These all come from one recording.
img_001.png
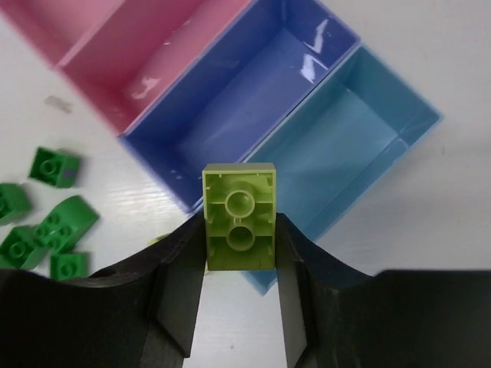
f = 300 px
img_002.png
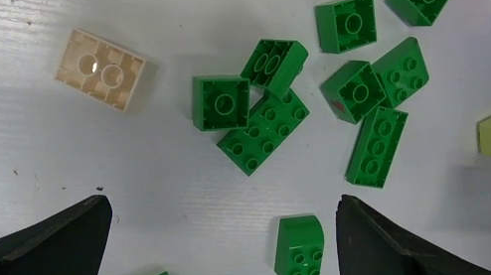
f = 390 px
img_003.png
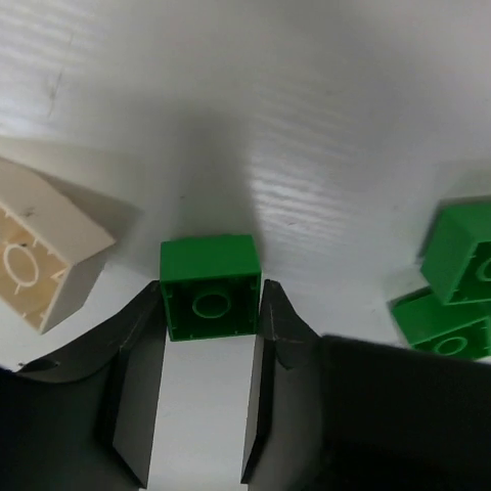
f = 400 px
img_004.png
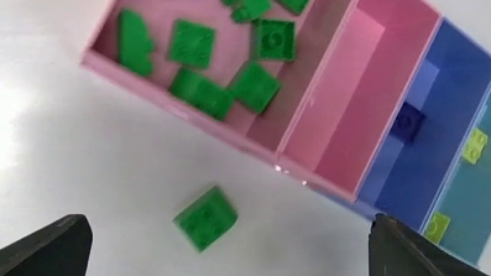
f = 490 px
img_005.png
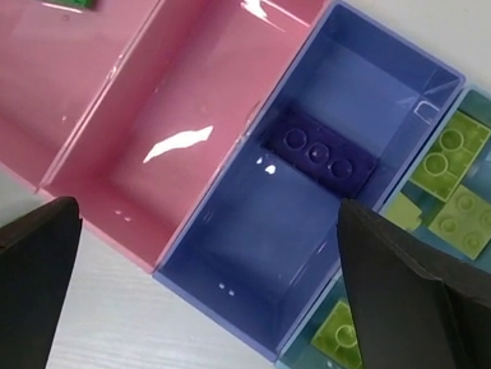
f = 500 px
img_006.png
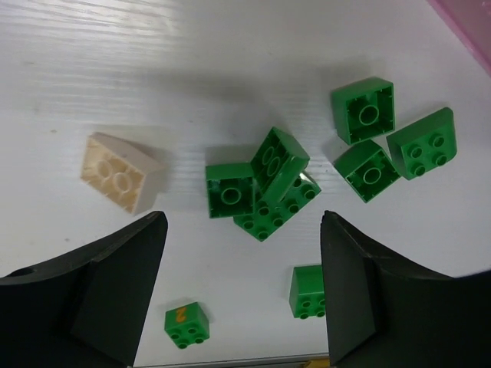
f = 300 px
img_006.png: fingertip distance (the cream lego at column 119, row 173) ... 0.081 metres
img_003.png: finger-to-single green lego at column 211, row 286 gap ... 0.018 metres
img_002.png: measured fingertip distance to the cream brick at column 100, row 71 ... 0.110 metres
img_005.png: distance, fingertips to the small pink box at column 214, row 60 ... 0.189 metres
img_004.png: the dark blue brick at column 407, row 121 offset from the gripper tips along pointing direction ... 0.248 metres
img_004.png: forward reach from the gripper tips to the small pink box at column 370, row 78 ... 0.258 metres
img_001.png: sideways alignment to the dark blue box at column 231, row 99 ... left: 0.015 metres
